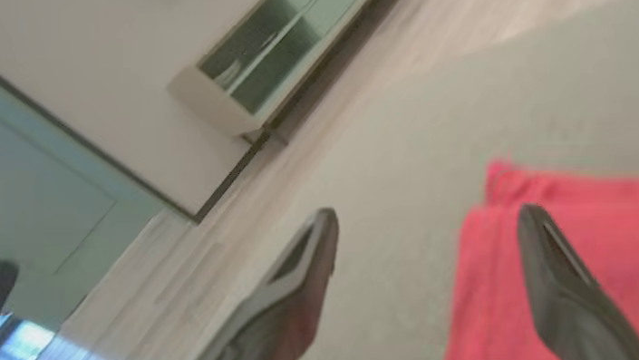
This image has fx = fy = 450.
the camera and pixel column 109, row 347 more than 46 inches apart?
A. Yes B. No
A
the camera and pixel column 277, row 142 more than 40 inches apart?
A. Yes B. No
A
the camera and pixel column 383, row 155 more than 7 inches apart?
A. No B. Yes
B
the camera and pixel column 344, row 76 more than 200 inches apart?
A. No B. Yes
A
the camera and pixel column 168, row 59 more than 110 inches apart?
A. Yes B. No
B
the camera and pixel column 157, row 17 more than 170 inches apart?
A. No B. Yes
A
